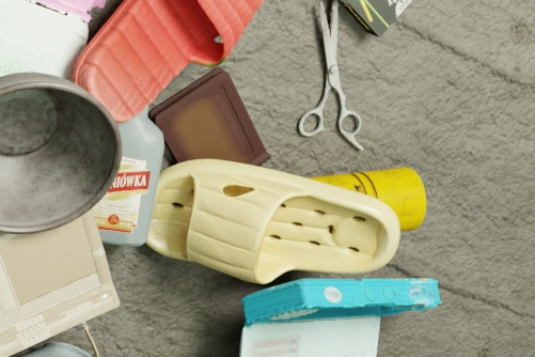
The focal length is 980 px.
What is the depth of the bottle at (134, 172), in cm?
91.5
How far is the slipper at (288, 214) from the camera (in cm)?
94.8
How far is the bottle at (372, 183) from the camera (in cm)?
103.2
